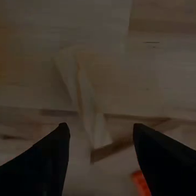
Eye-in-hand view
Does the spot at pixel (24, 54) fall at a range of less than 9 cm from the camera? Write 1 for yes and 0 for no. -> 0
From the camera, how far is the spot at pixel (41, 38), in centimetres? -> 12.5 cm.
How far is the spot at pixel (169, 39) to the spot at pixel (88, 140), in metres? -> approx 0.103 m
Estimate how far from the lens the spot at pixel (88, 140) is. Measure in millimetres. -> Close to 156 mm.
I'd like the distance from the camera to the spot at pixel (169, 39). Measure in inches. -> Maybe 5.2 in.
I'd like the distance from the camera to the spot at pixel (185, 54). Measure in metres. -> Around 0.136 m.
